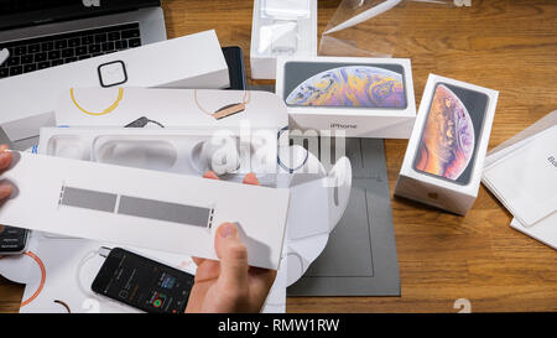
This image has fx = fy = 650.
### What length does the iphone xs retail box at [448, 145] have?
6.0 in

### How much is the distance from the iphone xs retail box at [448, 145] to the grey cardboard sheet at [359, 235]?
6.0 in

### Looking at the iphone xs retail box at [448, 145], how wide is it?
3.6 in

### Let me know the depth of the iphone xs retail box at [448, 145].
30.7 in

